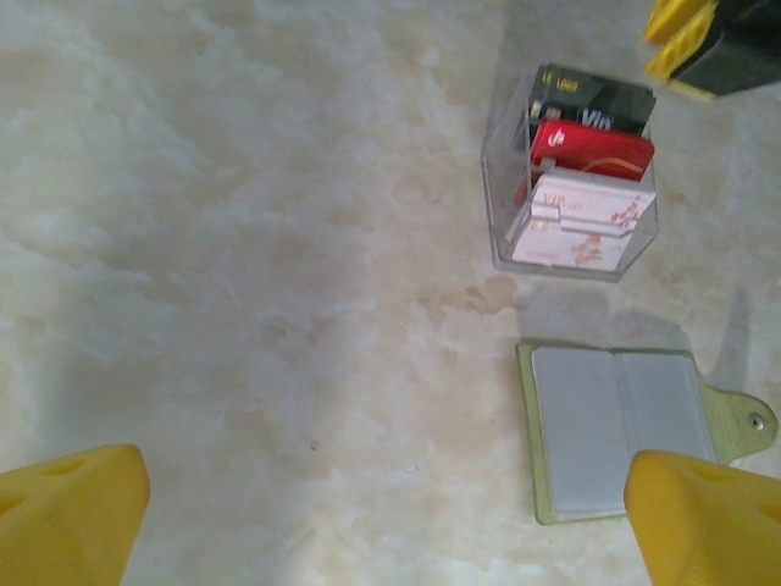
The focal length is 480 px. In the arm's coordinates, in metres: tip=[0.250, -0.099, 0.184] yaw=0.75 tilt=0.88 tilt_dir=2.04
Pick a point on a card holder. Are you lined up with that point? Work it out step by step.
Card holder: at (622, 427)
Going straight down, the gripper lands at: (278, 482)
Error right in the image ≈ 0.210 m
Error up in the image ≈ 0.034 m
Image right, in the arm's axes = (cos(yaw), sin(yaw)) = (cos(0.75), sin(0.75)) = (0.732, 0.682)
Image up, in the arm's axes = (-sin(yaw), cos(yaw)) = (-0.682, 0.732)
Move = error right × image right + error up × image up = 0.210 × (0.732, 0.682) + 0.034 × (-0.682, 0.732) = (0.131, 0.168) m
Target = tip + move = (0.250, -0.099) + (0.131, 0.168) = (0.381, 0.069) m
Length of the move = √(0.131² + 0.168²) = 0.213 m
Lined up (within 0.02 m)? 0.213 ≥ 0.02, so no
